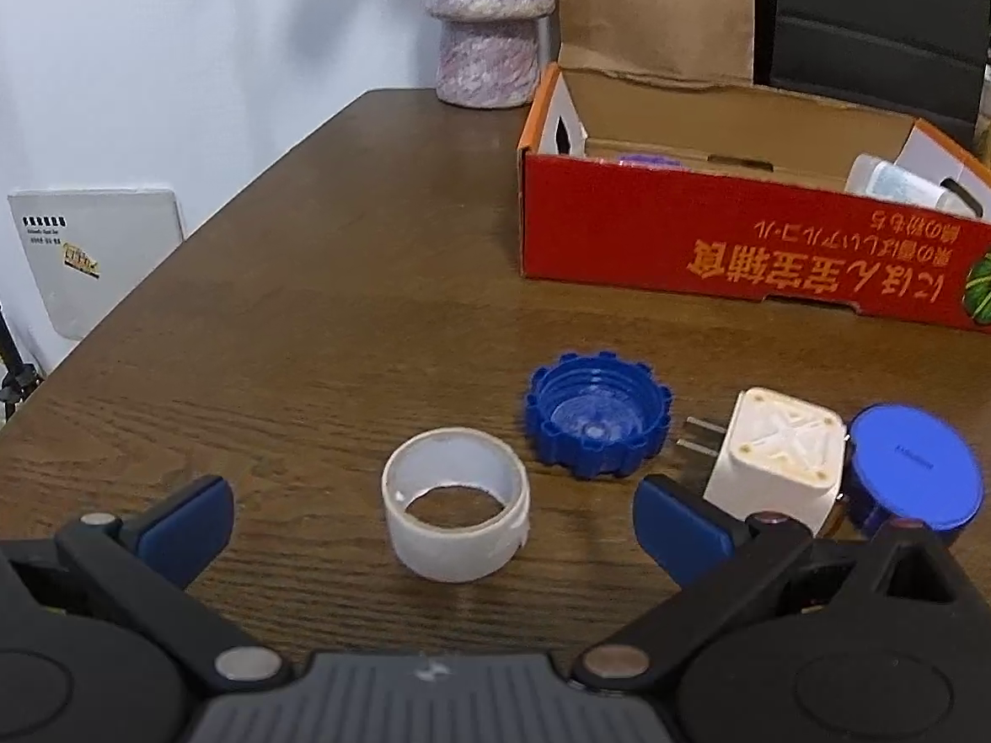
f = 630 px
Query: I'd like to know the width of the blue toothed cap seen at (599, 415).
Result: 5 centimetres
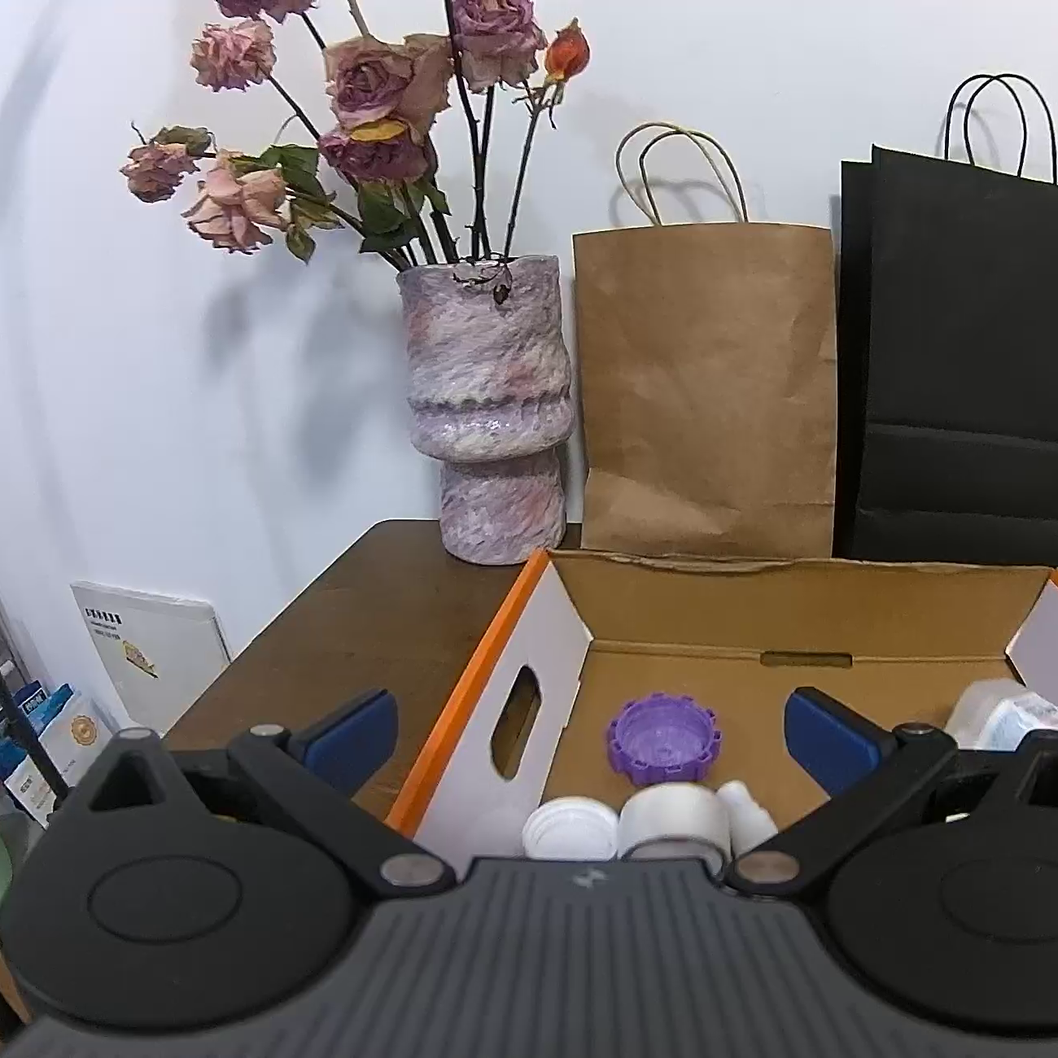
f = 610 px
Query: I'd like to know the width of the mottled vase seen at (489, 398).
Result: 12 centimetres
